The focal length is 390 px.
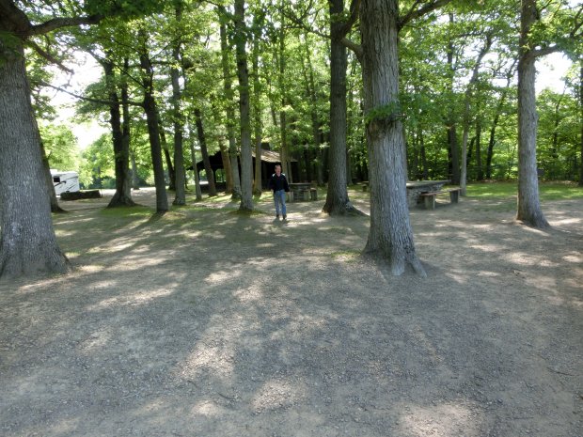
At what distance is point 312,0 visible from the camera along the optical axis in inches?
331

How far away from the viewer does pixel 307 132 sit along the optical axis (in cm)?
2692

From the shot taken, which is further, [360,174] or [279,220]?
[360,174]

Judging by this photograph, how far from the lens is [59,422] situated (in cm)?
270

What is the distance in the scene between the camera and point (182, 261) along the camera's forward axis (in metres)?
6.93

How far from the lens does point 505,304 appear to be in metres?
4.82

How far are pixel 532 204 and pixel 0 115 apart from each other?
10948mm

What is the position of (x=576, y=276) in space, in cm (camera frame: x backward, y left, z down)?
(-570, -421, 86)

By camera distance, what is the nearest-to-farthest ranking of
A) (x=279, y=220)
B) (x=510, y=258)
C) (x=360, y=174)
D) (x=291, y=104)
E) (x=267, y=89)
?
1. (x=510, y=258)
2. (x=279, y=220)
3. (x=267, y=89)
4. (x=291, y=104)
5. (x=360, y=174)

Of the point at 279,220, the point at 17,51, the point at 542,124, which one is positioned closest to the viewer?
the point at 17,51

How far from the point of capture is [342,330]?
414 cm

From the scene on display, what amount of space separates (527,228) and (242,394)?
28.6 feet

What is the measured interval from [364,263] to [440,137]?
29.8m

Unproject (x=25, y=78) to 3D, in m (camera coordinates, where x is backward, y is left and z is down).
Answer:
(-5.91, 4.06, -2.14)

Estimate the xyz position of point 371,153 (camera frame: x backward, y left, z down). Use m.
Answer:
(-6.03, -1.25, -1.01)

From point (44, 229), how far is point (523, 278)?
285 inches

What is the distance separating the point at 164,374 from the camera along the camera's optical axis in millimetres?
3295

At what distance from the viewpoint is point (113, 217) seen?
14594 mm

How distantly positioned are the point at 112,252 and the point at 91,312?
3.94 meters

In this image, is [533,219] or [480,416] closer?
[480,416]

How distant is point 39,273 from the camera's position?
19.0ft

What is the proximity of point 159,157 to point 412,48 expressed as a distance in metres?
10.4

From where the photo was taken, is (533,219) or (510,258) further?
(533,219)
